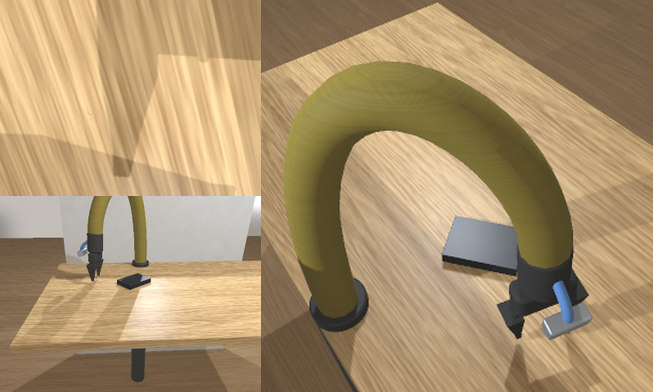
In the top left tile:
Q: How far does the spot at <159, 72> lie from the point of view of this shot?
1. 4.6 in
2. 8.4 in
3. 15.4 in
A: 1
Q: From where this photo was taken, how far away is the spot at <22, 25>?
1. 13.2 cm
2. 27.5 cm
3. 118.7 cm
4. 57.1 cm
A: 1
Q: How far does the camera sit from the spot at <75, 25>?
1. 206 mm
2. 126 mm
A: 2
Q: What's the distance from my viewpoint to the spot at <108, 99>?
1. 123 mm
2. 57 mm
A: 1
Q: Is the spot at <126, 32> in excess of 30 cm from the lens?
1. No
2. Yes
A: 1
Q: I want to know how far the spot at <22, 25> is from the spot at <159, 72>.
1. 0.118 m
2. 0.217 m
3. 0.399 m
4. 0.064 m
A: 4
